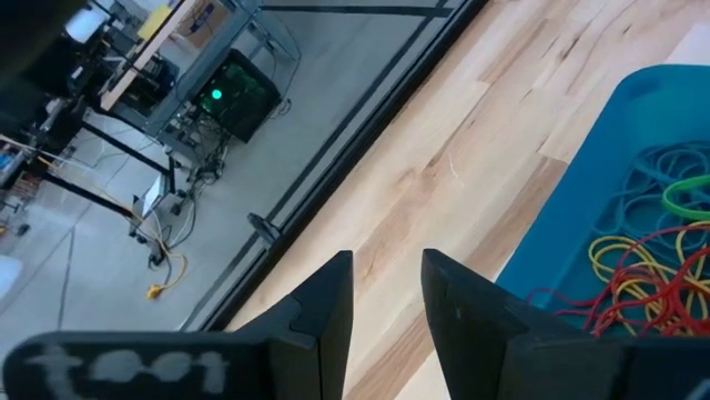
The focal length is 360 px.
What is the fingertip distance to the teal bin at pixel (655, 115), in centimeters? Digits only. 24
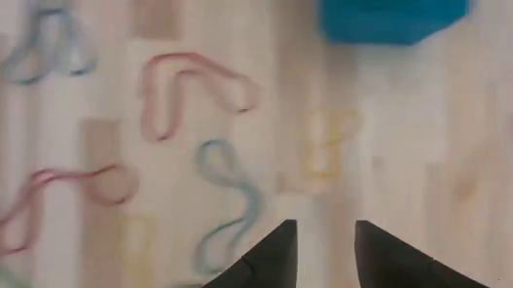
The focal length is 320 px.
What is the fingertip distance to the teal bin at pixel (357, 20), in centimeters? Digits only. 23
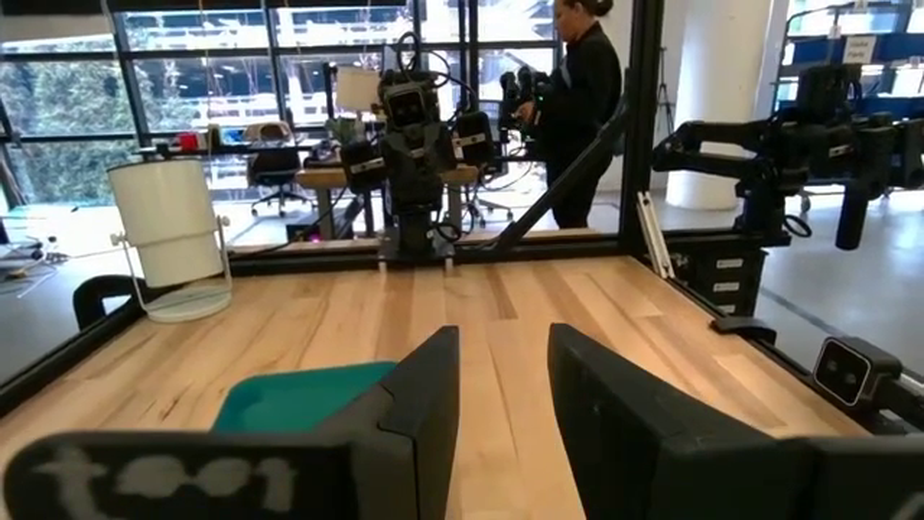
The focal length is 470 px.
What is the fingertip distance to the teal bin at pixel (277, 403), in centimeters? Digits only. 29
